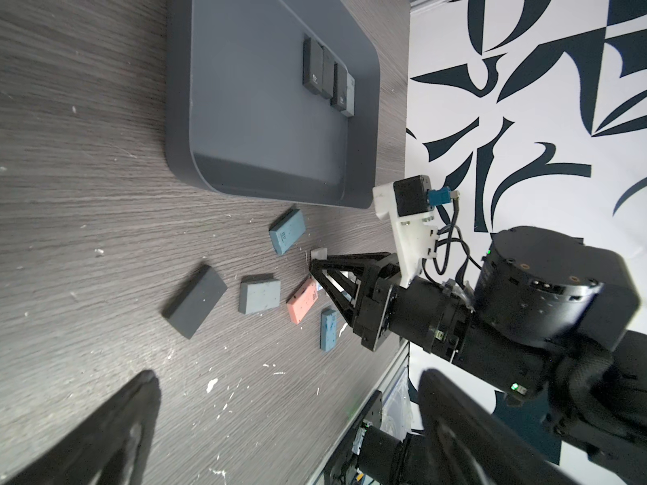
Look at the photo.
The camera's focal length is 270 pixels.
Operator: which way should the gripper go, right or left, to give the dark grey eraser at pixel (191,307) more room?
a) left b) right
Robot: b) right
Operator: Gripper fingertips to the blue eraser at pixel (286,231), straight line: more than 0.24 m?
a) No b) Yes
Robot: a) No
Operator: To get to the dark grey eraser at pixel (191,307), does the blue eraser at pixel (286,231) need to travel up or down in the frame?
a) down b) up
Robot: a) down
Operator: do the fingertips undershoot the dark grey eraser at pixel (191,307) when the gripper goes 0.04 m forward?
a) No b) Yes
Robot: b) Yes
